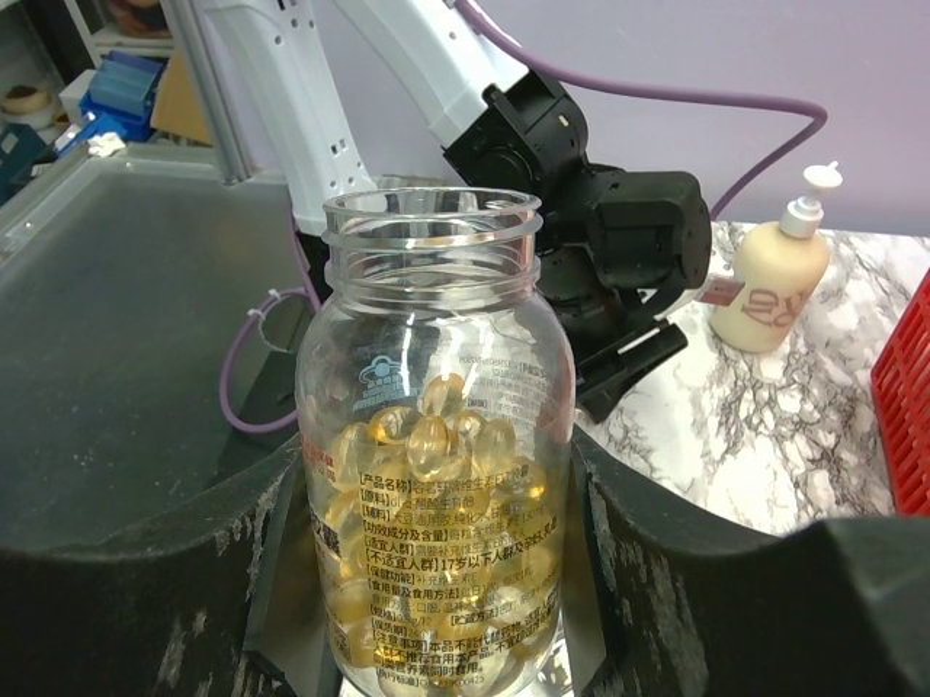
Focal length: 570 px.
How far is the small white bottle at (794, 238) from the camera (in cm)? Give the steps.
Actual size ≈ 18.9 cm
Opposite edges: (731, 344), (836, 168)
Size in pixels = √((836 - 731)² + (344 - 168)²) = 205 px
Depth = focal length × actual size / size in pixels = 570 × 18.9 / 205 = 52.6 cm
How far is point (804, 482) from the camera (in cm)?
49.1
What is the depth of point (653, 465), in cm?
50.5
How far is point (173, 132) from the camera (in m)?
1.805
